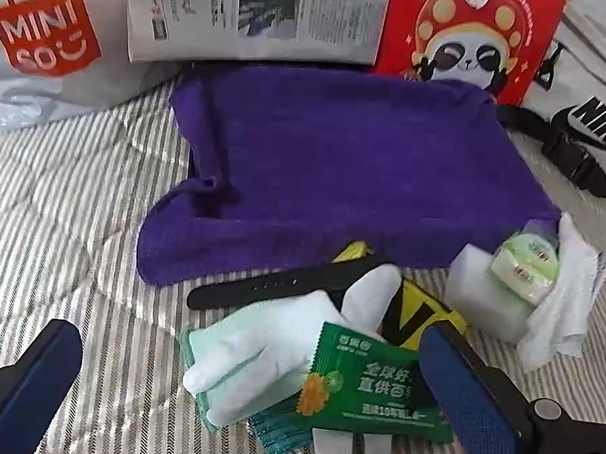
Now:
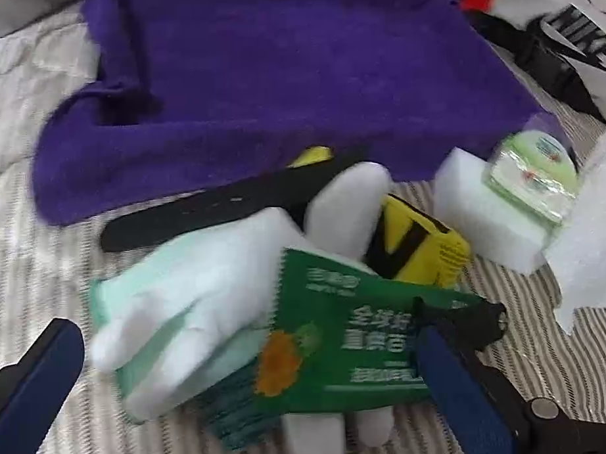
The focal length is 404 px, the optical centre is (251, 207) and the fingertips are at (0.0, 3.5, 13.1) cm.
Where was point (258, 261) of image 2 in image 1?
[305, 326]
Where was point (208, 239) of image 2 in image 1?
[270, 308]
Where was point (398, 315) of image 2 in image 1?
[399, 371]
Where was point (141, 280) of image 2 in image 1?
[220, 332]
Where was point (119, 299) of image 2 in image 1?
[203, 345]
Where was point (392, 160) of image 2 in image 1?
[420, 251]
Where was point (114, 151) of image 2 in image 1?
[204, 236]
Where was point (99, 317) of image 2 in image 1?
[188, 357]
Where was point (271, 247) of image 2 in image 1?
[314, 319]
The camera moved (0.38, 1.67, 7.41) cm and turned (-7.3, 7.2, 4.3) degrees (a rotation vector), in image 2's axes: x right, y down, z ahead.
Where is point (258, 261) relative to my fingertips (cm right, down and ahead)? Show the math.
Match in image 1: (305, 326)
Lens distortion: small
Without the rotation = (305, 326) rotated by (7.3, -7.2, -4.3) degrees = (260, 269)
Shift in y = 269 - 261 = 8 px, too small to triangulate
Depth by eye ≈ 15.3 cm
Right of the camera = (x - centre x) × depth / focal length = (258 - 251) × 15.3 / 404 = 0.3 cm
Down from the camera = (y - centre y) × depth / focal length = (261 - 207) × 15.3 / 404 = 2.0 cm
Offset = (right, down, depth) - fingertips = (0.3, 2.0, 15.3) - (0.0, 3.5, 13.1) = (0.3, -1.5, 2.2) cm
Is that point where the fingertips would close? no
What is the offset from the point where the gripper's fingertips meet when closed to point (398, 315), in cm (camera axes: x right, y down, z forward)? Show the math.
Match in image 1: (399, 371)
Lens distortion: too large to triangulate
Depth by eye ≈ 15.1 cm
Right of the camera ≈ 5.9 cm
Down from the camera ≈ 4.3 cm
Offset = (right, down, depth) - fingertips = (5.9, 4.3, 15.1) - (0.0, 3.5, 13.1) = (5.9, 0.8, 2.0) cm
Is that point where the fingertips would close? no
